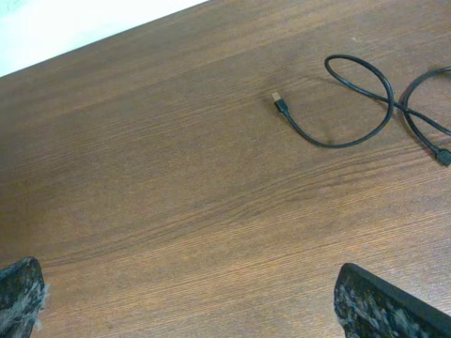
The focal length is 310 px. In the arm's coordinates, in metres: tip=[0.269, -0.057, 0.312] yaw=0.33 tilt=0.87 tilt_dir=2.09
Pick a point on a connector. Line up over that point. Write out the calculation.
Connector: at (445, 156)
Where the gripper would land: (247, 291)
Error right in the picture ≈ 0.265 m
Error up in the picture ≈ 0.163 m
Picture right, in the arm's axes = (cos(yaw), sin(yaw)) = (cos(0.33), sin(0.33)) = (0.946, 0.324)
Picture up, in the arm's axes = (-sin(yaw), cos(yaw)) = (-0.324, 0.946)
Move = error right × picture right + error up × picture up = 0.265 × (0.946, 0.324) + 0.163 × (-0.324, 0.946) = (0.198, 0.240) m
Goal = tip + move = (0.269, -0.057) + (0.198, 0.240) = (0.467, 0.183) m
Distance to move = √(0.198² + 0.240²) = 0.311 m
Lined up before the move (within 0.02 m)? 0.311 ≥ 0.02, so no
